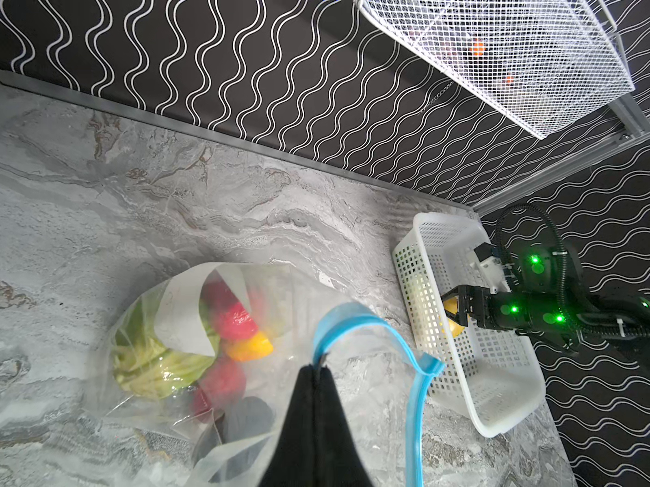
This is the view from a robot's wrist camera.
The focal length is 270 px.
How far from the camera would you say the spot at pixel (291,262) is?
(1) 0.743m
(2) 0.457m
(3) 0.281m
2

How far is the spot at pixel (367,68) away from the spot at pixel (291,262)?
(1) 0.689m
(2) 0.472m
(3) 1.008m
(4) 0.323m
4

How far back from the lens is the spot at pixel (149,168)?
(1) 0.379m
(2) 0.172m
1

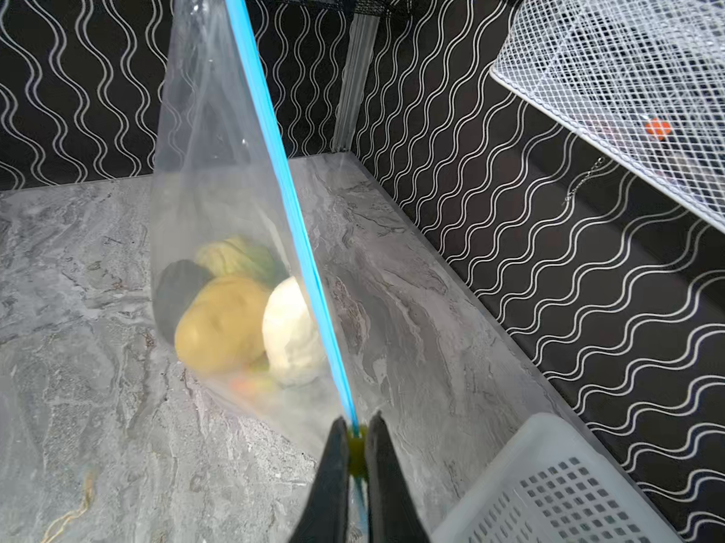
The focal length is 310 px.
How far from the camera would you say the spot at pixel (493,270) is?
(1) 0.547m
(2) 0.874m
1

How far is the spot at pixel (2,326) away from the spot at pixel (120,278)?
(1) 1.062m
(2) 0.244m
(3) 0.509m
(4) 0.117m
4

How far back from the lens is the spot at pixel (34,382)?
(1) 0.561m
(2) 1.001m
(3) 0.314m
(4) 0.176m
3

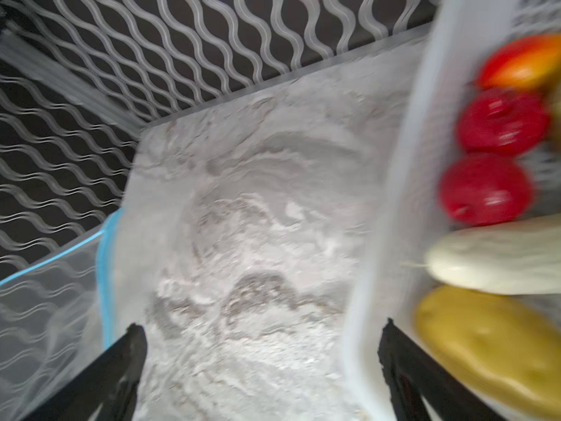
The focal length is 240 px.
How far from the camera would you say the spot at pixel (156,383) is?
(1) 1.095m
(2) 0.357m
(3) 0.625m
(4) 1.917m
2

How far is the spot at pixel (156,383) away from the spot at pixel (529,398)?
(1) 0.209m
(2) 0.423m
2

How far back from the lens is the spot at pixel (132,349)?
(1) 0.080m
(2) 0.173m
1

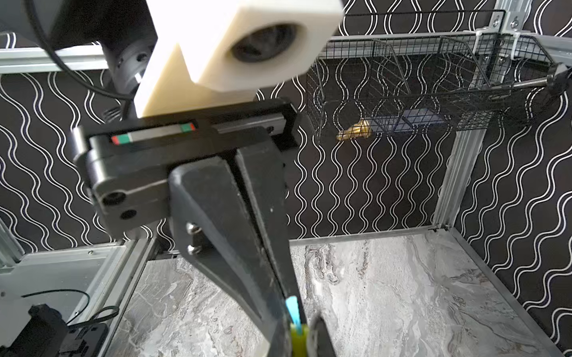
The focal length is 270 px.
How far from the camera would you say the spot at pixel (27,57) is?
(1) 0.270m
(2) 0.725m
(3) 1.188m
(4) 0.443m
4

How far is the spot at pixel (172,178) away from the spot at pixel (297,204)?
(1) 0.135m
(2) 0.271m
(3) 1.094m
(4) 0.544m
4

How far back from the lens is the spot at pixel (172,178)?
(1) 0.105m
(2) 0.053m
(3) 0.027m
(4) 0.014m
1

